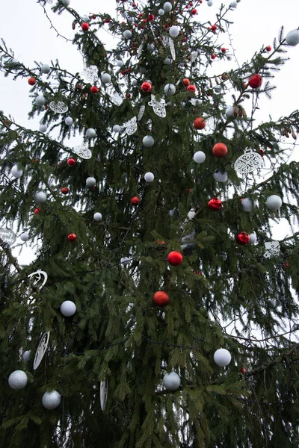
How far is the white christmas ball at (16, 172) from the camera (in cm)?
349.8
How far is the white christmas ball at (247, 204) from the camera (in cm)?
350.4
